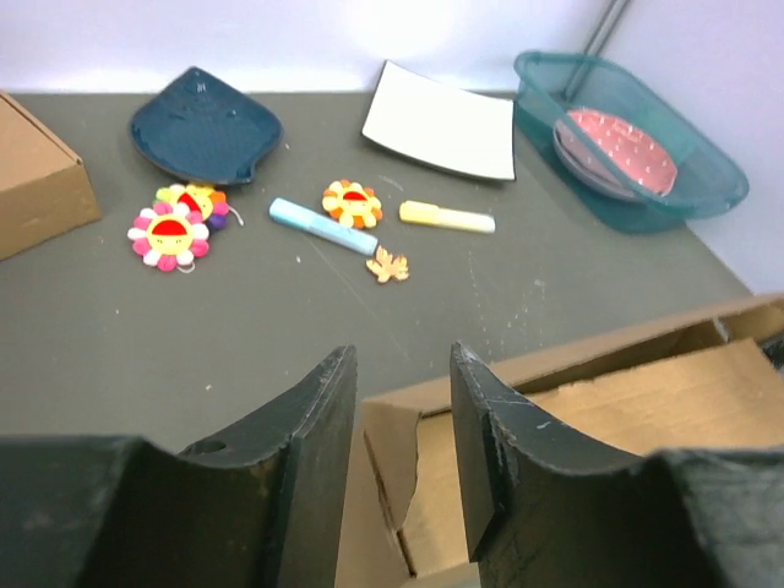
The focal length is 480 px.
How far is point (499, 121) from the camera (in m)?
0.72
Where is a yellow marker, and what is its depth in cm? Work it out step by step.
Location: (418, 213)
Edge pixels: (399, 210), (494, 223)
Span in the image = sqrt((494 - 399)**2 + (223 - 210)**2) = 96 px
Real span ~ 11.8 cm
Distance from the camera = focal length * real span / span in the image = 480 * 11.8 / 96 = 59.0 cm
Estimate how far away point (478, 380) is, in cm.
11.1
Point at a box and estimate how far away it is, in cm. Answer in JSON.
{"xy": [47, 199], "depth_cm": 40.5}
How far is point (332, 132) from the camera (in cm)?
63.2
